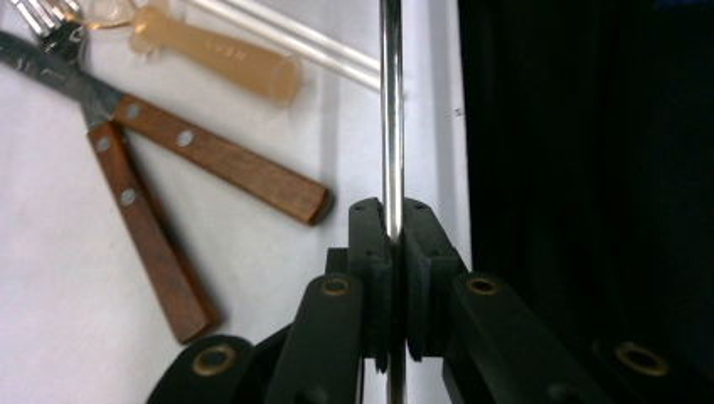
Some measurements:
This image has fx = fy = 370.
Depth estimate for the spot at (627, 116), please. Answer in m. Leave out the unit.
0.161
Roughly how much farther back than the thin metal rod near (388, 101) is the spot at (462, 135) in m? Leave out the unit.
0.044
If you measured from the camera, how much farther would the spot at (34, 110) be than the spot at (98, 335) in m? Leave out the unit.
0.025
